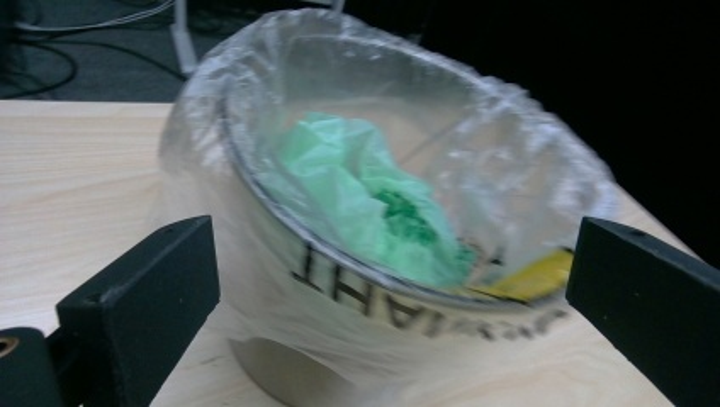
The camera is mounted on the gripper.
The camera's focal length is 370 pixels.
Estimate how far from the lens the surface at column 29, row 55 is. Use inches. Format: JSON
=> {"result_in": 54.3}
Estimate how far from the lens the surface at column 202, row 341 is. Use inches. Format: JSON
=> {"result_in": 8.8}
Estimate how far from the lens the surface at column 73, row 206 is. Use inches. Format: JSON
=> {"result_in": 10.2}
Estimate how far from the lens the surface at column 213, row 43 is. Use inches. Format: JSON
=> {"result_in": 71.1}
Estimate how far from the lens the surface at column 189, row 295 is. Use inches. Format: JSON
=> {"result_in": 3.0}
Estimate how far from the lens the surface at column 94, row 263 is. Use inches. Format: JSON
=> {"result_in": 9.3}
